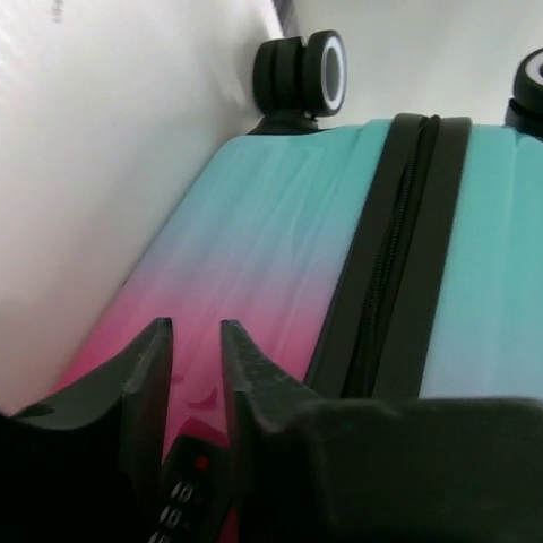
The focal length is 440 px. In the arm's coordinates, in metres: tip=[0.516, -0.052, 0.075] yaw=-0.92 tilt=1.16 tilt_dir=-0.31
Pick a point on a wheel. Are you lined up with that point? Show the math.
Wheel: pixel (324, 62)
Spot straight below the gripper: (54, 293)
Offset right in the image: about 0.200 m
Offset up in the image: about 0.101 m
Image right, in the arm's axes = (cos(yaw), sin(yaw)) = (cos(-0.92), sin(-0.92)) = (0.606, -0.796)
Image up, in the arm's axes = (-sin(yaw), cos(yaw)) = (0.796, 0.606)
Move = offset right * image right + offset up * image up = 0.200 * (0.606, -0.796) + 0.101 * (0.796, 0.606) = (0.202, -0.098) m
Goal = tip + move = (0.516, -0.052) + (0.202, -0.098) = (0.718, -0.150) m
Distance to move = sqrt(0.202^2 + (-0.098)^2) = 0.225 m
Lined up (within 0.02 m)? 0.225 >= 0.02, so no
